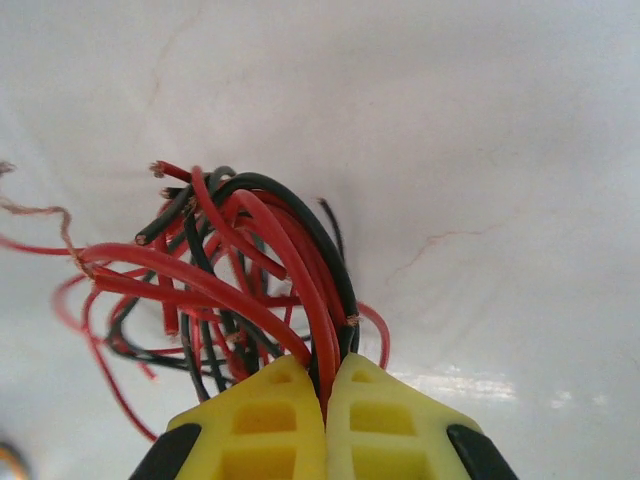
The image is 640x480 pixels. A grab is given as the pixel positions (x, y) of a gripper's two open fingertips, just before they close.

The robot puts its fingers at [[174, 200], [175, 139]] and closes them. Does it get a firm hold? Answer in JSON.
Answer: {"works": true}

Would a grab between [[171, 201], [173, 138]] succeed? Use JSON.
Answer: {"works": true}

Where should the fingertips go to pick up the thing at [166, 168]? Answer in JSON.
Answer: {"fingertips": [[174, 140], [174, 198]]}

